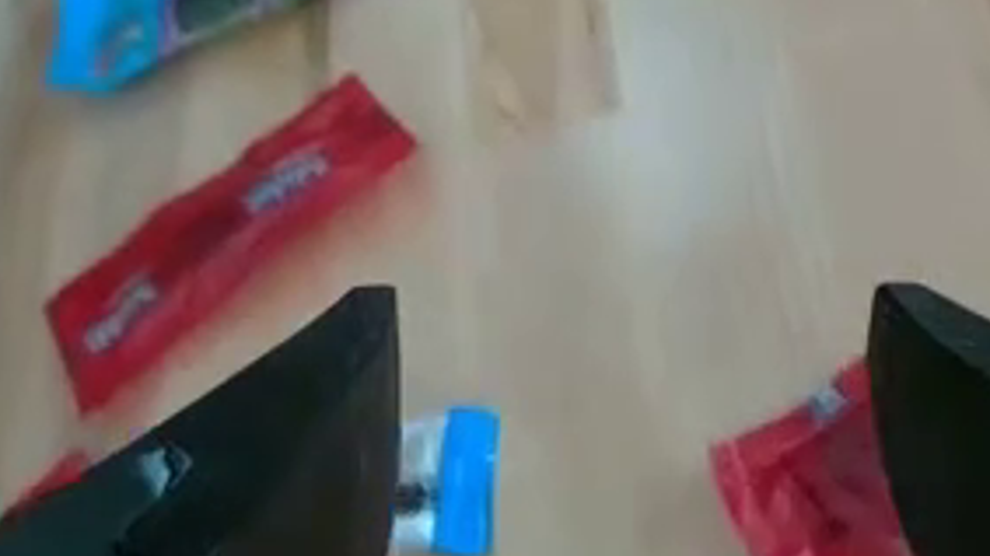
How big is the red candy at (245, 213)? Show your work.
Actual size ≈ 10.8 cm
Edge pixels: (67, 360), (378, 105)
Apparent size = √((378 − 67)² + (360 − 105)²) = 402 px
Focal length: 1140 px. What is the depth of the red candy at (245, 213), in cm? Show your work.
Depth = focal length × actual size ÷ apparent size = 1140 × 10.8 ÷ 402 = 30.6 cm
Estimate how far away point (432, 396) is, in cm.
27.4
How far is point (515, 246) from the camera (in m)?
0.291
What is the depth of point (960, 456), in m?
0.088
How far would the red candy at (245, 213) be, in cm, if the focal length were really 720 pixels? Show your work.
Depth = focal length × actual size ÷ apparent size = 720 × 10.8 ÷ 402 = 19.3 cm
